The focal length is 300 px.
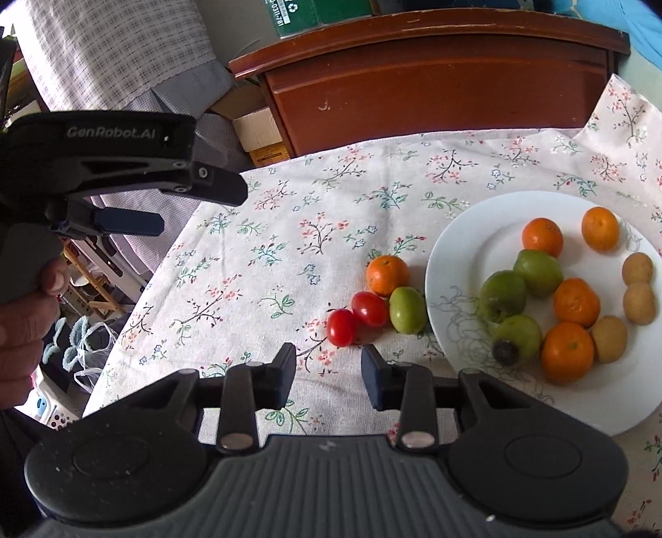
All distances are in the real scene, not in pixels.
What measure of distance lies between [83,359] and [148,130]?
24.92 inches

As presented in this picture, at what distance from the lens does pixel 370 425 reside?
15.6 centimetres

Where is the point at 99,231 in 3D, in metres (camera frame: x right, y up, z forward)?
(-0.153, 0.031, 0.164)

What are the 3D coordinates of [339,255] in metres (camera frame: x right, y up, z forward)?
(0.011, 0.019, 0.255)

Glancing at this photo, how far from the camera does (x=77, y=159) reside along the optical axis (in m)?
0.076

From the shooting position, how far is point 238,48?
24.46 inches

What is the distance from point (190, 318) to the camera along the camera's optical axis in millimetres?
260

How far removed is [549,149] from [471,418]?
35.1 cm

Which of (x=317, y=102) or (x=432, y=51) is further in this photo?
(x=317, y=102)

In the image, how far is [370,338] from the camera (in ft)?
0.644

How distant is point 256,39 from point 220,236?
628 millimetres

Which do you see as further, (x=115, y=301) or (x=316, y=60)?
(x=115, y=301)

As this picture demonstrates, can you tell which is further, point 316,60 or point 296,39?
point 316,60

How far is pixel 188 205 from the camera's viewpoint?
55.6 cm

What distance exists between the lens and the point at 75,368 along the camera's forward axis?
49.2cm

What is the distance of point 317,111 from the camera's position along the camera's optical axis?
344mm

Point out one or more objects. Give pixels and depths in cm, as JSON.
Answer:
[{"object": "mandarin", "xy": [387, 275], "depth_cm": 19.9}, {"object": "white plate", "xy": [455, 257], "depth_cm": 20.4}, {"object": "green fruit", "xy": [408, 311], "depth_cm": 18.0}]

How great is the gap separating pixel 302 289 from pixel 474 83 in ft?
0.973
